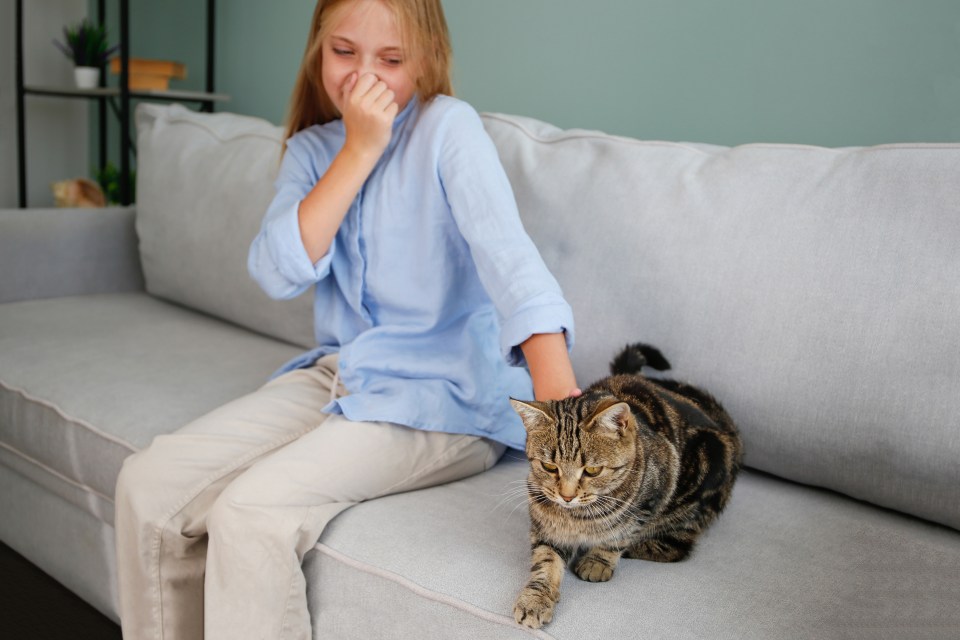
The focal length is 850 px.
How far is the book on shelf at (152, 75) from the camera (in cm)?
288.5
